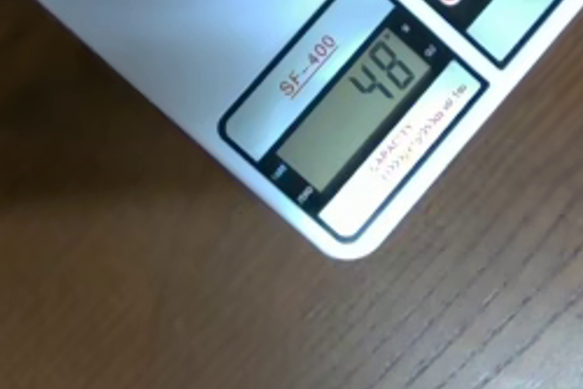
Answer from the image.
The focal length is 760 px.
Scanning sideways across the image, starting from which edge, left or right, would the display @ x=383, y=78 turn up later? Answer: left
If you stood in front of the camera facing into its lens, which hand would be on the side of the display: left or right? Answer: left
